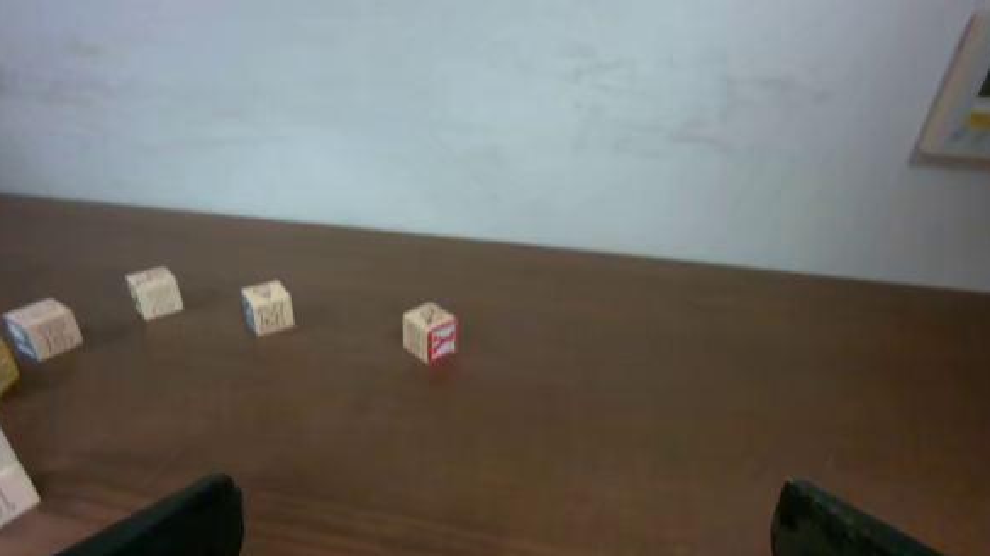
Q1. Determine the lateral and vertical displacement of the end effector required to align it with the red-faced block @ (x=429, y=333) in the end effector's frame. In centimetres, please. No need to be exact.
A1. Left: 6 centimetres; down: 12 centimetres.

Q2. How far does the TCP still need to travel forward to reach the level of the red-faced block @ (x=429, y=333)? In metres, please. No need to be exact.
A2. ~0.29 metres.

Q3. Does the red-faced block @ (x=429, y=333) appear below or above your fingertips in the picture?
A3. Above.

